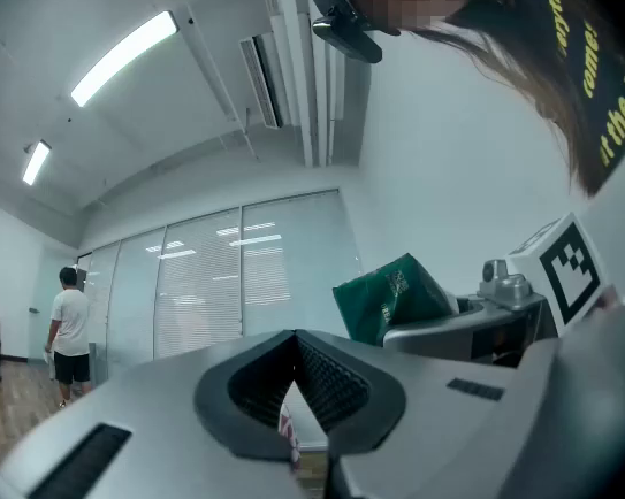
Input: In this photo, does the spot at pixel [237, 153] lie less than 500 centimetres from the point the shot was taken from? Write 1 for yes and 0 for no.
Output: 1
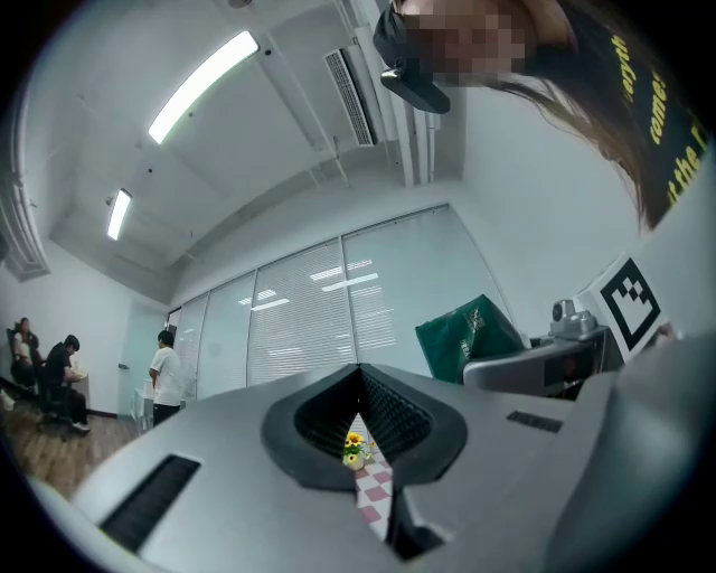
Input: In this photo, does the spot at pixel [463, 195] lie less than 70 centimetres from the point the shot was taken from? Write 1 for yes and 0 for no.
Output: 0
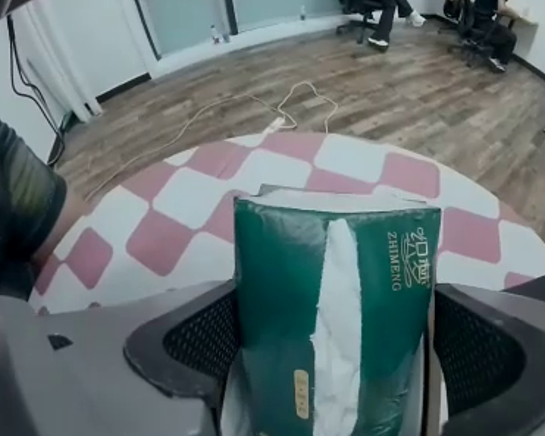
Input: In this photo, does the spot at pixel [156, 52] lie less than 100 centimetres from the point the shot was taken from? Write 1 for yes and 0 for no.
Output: 0
